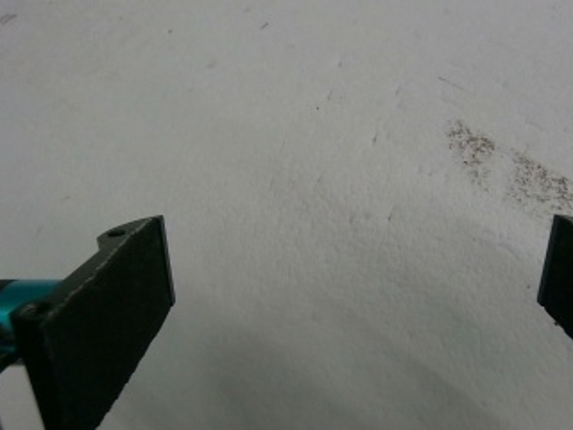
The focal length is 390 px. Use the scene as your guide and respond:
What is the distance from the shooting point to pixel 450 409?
10.9cm

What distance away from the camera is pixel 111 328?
0.070m

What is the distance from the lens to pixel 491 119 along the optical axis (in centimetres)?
15.0

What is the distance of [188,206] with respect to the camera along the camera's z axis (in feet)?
0.476

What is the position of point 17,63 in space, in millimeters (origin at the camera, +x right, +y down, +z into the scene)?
(-121, -68, 183)

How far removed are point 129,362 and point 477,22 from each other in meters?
0.193

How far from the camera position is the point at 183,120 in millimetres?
162

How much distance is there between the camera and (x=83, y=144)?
161 millimetres

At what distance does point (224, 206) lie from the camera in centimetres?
14.4

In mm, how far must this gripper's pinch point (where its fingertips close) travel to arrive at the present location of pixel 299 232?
28

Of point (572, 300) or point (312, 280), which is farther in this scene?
point (312, 280)

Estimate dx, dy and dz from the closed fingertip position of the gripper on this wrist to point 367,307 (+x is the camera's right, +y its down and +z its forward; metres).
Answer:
(0.010, 0.023, 0.012)

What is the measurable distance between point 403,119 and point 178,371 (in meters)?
0.122

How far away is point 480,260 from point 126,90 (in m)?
0.157

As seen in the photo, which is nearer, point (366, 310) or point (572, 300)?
point (572, 300)

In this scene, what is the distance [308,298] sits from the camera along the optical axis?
0.127m

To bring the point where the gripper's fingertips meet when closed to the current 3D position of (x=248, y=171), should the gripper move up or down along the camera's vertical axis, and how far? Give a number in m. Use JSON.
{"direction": "up", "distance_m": 0.023}

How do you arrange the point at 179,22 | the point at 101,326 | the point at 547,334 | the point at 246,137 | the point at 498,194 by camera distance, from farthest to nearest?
the point at 179,22, the point at 246,137, the point at 498,194, the point at 547,334, the point at 101,326

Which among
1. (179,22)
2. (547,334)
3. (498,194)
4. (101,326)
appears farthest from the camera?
(179,22)

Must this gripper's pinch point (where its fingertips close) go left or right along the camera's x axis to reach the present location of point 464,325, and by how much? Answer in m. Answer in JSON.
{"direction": "right", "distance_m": 0.039}

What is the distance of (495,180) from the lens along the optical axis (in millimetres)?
139

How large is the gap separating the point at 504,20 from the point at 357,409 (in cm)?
17.9

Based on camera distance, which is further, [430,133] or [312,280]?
[430,133]

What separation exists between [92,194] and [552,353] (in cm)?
16.6

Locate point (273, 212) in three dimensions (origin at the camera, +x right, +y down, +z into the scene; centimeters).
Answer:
(-0.5, -0.1, 14.1)

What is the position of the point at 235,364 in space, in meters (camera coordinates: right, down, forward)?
(-0.015, 0.046, 0.120)

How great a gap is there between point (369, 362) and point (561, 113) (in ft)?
0.411
